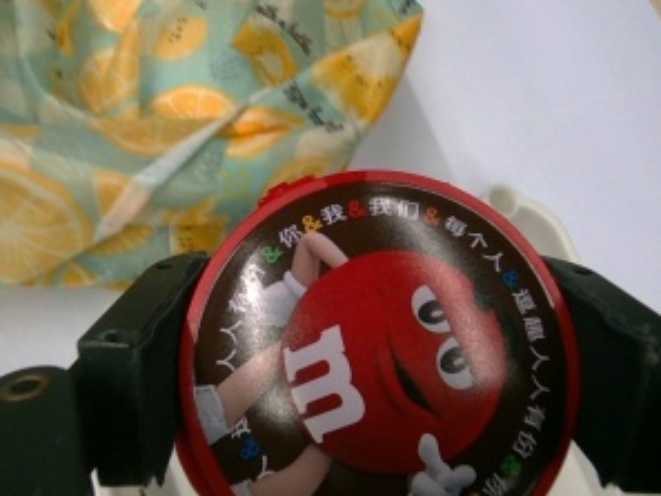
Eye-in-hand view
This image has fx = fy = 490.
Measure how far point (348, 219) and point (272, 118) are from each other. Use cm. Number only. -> 10.1
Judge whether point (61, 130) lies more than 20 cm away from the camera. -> no
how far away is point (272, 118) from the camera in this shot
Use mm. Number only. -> 167
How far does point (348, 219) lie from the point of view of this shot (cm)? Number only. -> 7.7
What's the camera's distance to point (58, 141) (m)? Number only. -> 0.146
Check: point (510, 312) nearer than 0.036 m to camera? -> no
